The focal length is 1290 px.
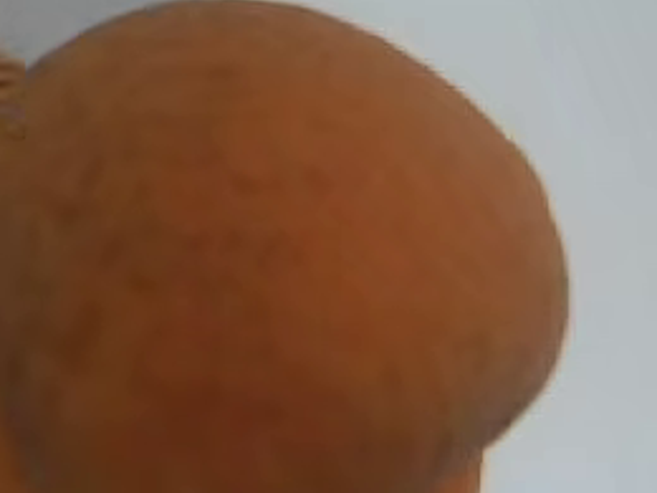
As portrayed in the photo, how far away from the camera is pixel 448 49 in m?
0.326

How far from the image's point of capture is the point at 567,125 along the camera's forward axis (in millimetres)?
322

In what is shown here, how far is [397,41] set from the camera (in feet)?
1.075

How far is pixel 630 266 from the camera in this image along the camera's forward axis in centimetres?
31.9

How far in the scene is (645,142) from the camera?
1.047ft
